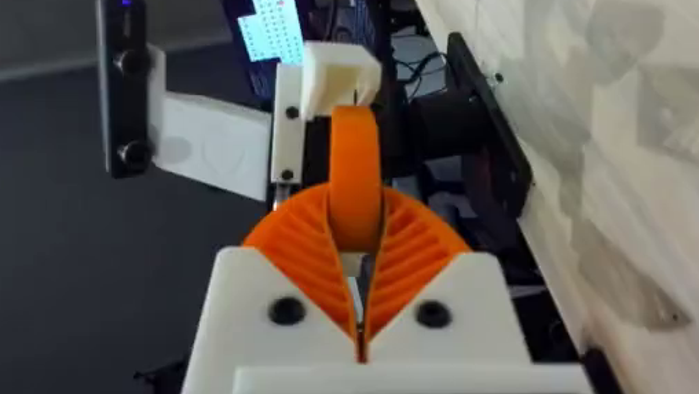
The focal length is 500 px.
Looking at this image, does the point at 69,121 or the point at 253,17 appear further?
the point at 69,121

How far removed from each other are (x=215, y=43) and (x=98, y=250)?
6.850 feet

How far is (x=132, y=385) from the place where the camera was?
8.312 ft

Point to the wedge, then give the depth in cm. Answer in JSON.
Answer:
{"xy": [354, 183], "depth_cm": 18.4}

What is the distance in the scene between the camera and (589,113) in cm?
30.3

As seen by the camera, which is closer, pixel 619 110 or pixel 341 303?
pixel 341 303

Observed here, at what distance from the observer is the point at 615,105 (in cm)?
27.6

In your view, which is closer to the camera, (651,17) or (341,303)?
(341,303)

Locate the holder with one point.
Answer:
(332,80)

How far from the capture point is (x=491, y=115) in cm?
44.1

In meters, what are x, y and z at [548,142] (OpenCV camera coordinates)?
(0.144, -0.040, 0.364)

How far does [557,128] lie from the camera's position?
13.62 inches

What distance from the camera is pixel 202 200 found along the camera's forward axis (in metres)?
2.77

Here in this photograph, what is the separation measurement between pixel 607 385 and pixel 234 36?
228.3 centimetres

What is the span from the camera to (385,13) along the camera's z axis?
934 mm

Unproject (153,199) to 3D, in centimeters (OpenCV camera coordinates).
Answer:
(-108.5, 1.0, 278.0)

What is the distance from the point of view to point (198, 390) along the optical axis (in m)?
0.11

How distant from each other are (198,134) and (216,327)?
0.24 m

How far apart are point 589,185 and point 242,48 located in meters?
2.28
